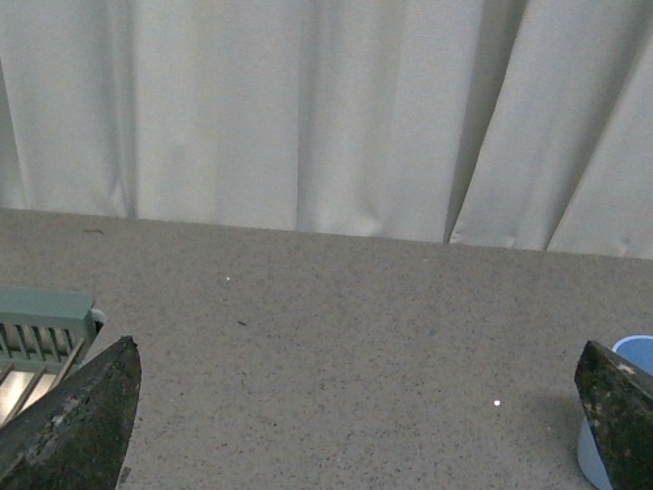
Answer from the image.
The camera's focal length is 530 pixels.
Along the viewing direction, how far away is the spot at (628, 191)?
61.0 centimetres, roughly.

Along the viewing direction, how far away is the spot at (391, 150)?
59.5 centimetres, roughly.

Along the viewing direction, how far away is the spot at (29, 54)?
54.9 centimetres, roughly.

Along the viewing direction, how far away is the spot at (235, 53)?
54.3 centimetres, roughly.

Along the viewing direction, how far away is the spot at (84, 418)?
7.6 centimetres, roughly.

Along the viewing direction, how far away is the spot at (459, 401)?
44.9 centimetres, roughly.

